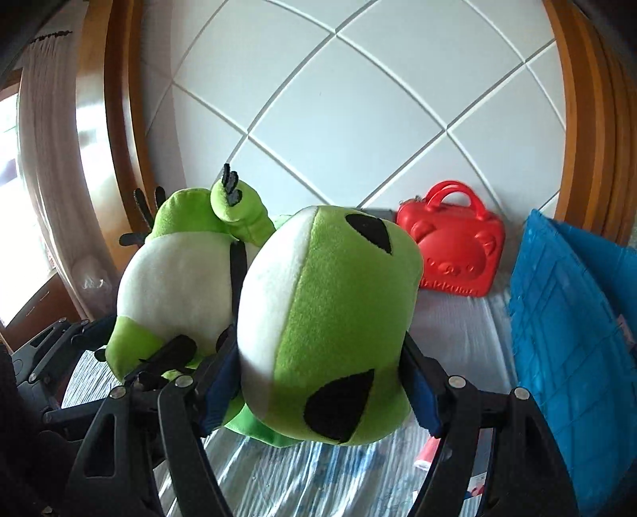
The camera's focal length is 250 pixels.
Which one is more distant from the lens: the frog plush at (327, 318) or the point at (260, 145)?
A) the point at (260, 145)
B) the frog plush at (327, 318)
A
Which one is more distant from the lens: the point at (453, 361) or the point at (307, 337)?
A) the point at (453, 361)
B) the point at (307, 337)
A
Which one is more distant from the lens: the point at (225, 465) or the point at (156, 383)?
A) the point at (156, 383)
B) the point at (225, 465)
B
Which one is more distant from the lens: the point at (261, 314) or the point at (131, 218)?
A) the point at (131, 218)
B) the point at (261, 314)
A
What's the straight distance from the frog plush at (327, 318) over to the point at (260, 145)?
A) 74.4 cm
B) 142.1 cm
A
Please determine how far apart the point at (156, 383) and the point at (307, 337) are.
A) 19.1 cm
B) 4.8 cm
C) 7.6 cm
D) 12.1 cm
C
